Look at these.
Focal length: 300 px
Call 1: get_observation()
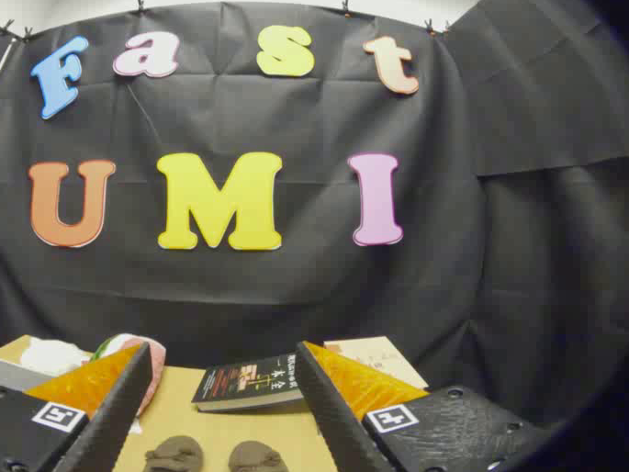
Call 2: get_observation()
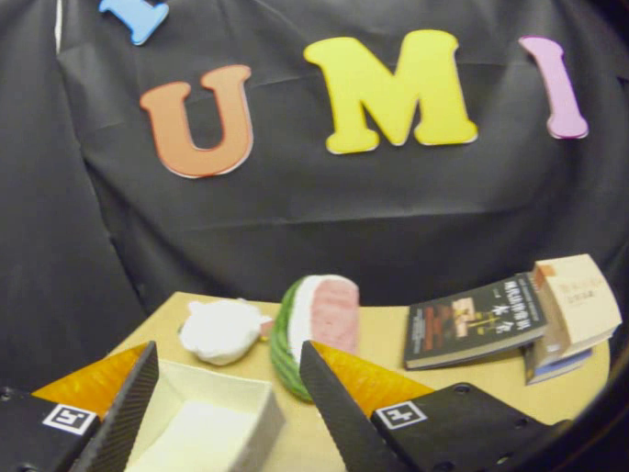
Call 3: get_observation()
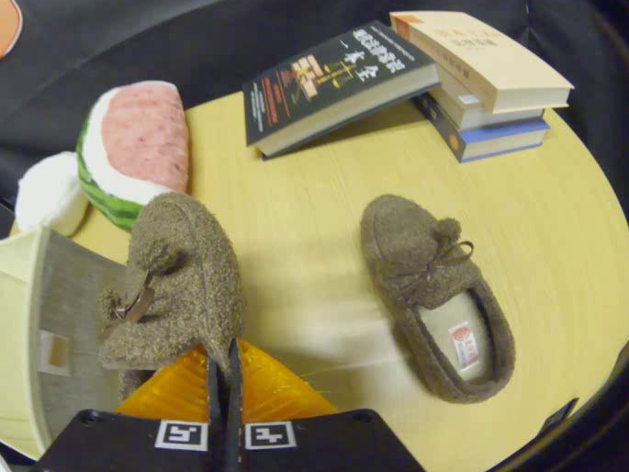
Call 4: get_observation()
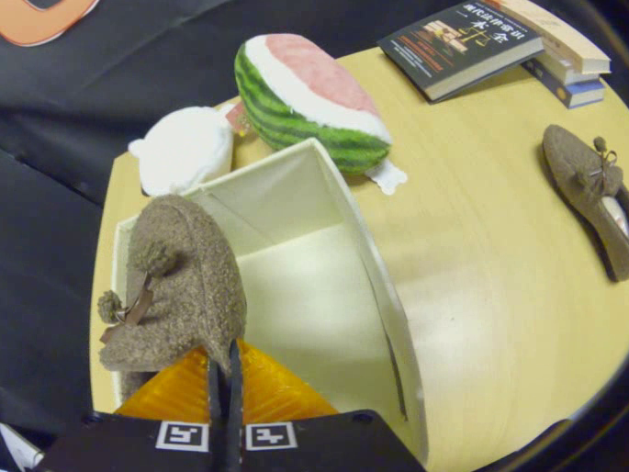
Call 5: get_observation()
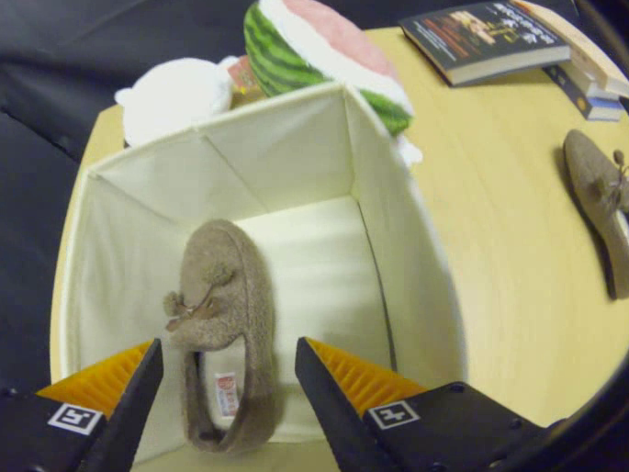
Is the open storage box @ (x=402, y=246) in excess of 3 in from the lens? Yes.
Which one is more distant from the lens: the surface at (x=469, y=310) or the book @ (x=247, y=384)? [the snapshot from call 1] The surface at (x=469, y=310).
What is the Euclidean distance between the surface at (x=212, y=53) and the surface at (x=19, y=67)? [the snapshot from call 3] 18.1 in.
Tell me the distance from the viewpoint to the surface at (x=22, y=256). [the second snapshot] 21.1 in.
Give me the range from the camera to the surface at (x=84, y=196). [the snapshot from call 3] 14.3 in.
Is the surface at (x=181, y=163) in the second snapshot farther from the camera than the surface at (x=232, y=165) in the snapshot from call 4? Yes.
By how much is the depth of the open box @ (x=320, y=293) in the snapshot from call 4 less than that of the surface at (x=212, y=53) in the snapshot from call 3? 6.5 in.
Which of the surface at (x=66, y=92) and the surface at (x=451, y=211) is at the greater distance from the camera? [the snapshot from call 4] The surface at (x=66, y=92).
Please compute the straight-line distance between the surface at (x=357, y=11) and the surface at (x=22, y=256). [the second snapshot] 46.1 in.
